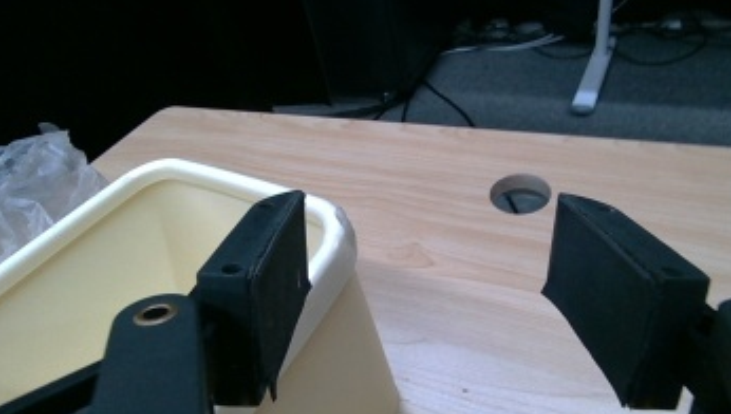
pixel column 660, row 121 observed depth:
4.3 feet
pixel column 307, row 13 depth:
4.7 feet
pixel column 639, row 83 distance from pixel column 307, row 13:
3.7 feet
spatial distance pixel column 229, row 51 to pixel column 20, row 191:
4.1 feet
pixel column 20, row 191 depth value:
0.9 feet
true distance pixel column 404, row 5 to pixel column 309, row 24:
1.2 feet
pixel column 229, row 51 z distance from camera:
4.7 feet
